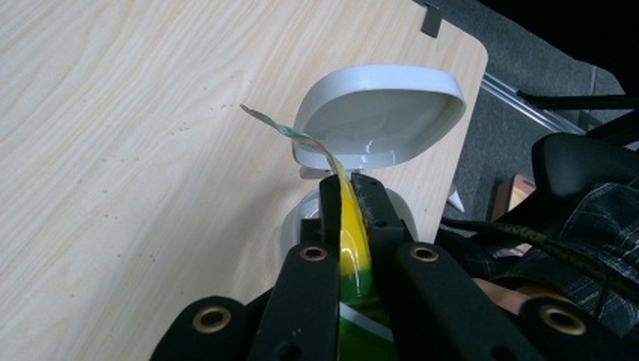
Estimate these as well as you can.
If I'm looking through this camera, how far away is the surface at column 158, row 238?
It's 0.252 metres away.
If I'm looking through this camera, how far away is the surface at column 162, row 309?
It's 0.237 metres away.
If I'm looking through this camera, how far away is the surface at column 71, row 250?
It's 0.235 metres away.
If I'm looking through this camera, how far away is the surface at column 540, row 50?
It's 1.475 metres away.
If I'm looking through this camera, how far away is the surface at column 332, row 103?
It's 0.128 metres away.
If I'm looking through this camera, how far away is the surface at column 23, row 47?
It's 0.273 metres away.
